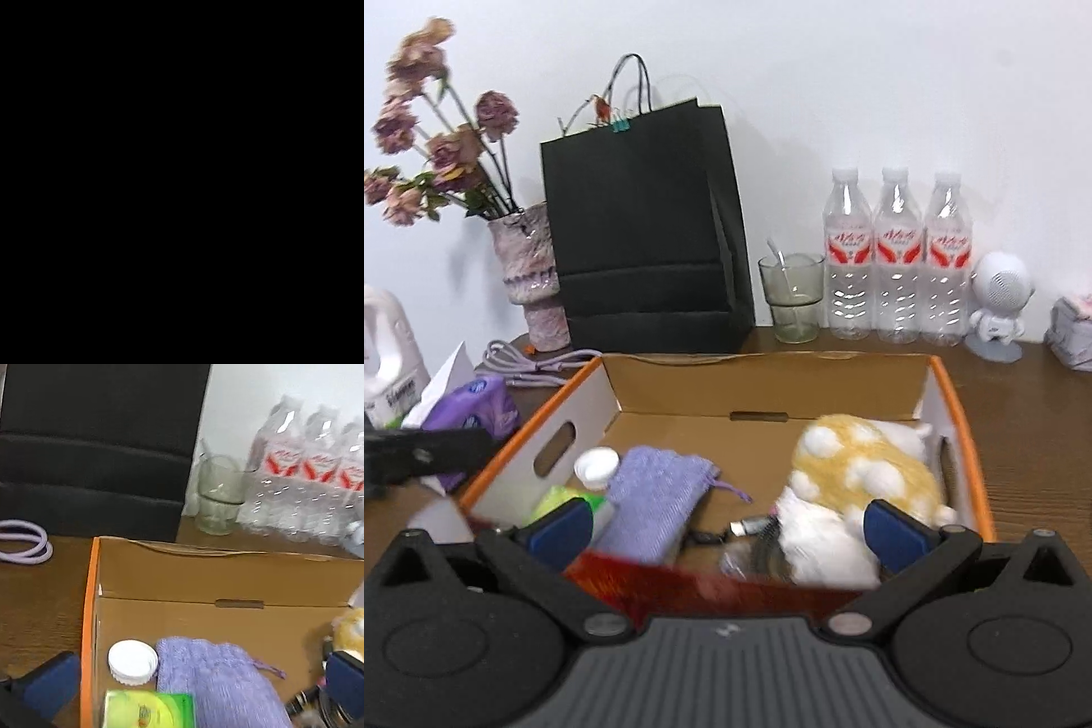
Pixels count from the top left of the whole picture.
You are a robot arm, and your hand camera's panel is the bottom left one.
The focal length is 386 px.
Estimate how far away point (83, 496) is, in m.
0.46
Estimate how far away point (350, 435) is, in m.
0.55
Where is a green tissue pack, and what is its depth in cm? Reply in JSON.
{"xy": [150, 720], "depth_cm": 23.7}
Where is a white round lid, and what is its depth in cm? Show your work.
Pixel: (133, 662)
Endpoints: (108, 662), (158, 662)
Apparent size = 158 - 108 = 50 px
True size ≈ 4.1 cm
Distance = focal length · true size / apparent size = 386 · 4.1 / 50 = 31.7 cm
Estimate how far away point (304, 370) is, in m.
0.52
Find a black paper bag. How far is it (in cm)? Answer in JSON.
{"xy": [103, 421], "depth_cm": 42.7}
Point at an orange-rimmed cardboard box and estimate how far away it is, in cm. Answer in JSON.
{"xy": [186, 571], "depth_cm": 38.7}
